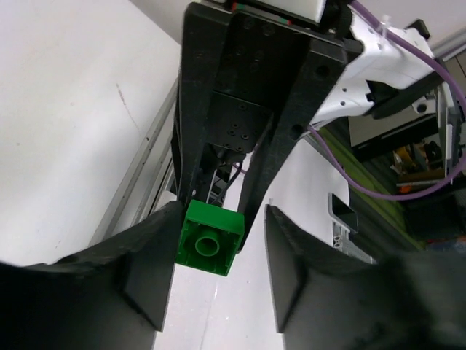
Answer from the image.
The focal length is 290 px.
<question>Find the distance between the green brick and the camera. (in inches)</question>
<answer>6.1 inches</answer>
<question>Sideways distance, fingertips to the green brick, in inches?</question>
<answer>left by 0.2 inches</answer>
